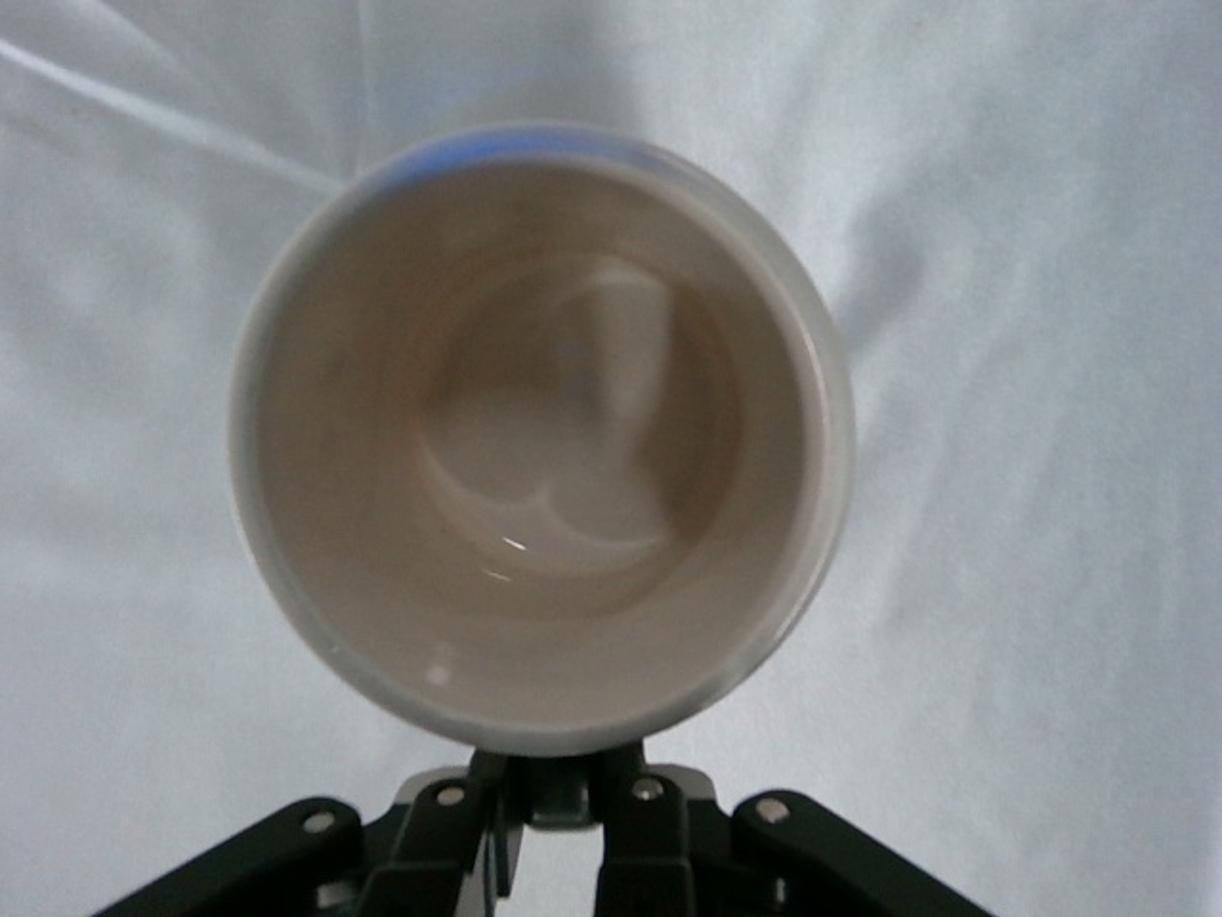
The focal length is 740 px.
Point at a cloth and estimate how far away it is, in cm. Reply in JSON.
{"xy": [986, 176], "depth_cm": 23.8}
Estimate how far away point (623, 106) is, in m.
0.228
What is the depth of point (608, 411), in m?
0.195
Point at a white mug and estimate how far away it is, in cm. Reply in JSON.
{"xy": [541, 421], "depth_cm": 19.4}
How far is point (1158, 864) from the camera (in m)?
0.270
